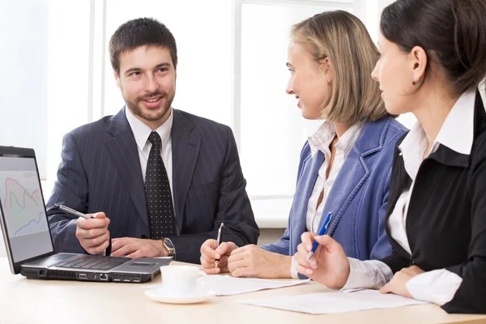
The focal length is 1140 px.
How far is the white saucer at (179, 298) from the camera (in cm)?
183.4
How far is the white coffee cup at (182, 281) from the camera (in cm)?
185.3
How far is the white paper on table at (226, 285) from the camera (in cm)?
198.2
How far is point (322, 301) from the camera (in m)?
1.854
